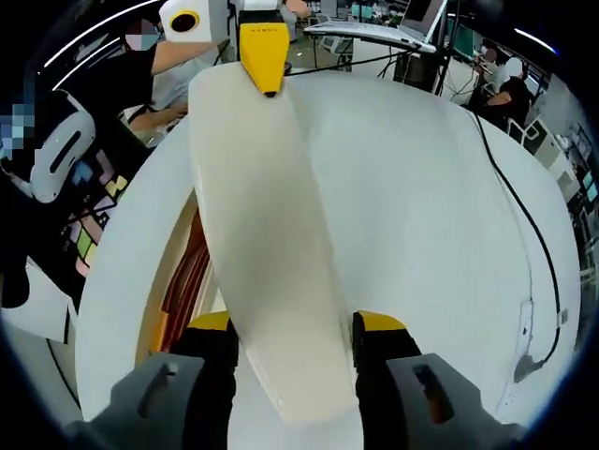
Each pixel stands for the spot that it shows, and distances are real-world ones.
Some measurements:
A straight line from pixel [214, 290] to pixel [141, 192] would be 7.2in long.
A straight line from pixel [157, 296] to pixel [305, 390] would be 5.3in long.
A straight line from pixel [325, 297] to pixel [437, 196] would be 6.9in long.
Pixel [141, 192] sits 8.0in from the camera.
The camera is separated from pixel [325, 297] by 3.4in.
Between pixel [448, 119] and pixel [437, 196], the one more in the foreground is pixel [437, 196].
